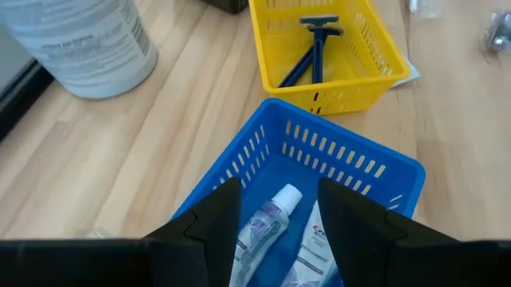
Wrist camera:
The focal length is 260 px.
On the horizontal axis of the image, the yellow bin at x=364, y=64 is positioned relative to the gripper on the right.
Horizontal side of the blue bin at x=290, y=147 where the fingertips appear: left
The yellow bin at x=364, y=64 is the target; the vertical direction the blue bin at x=290, y=147 needs to travel in the image is up.
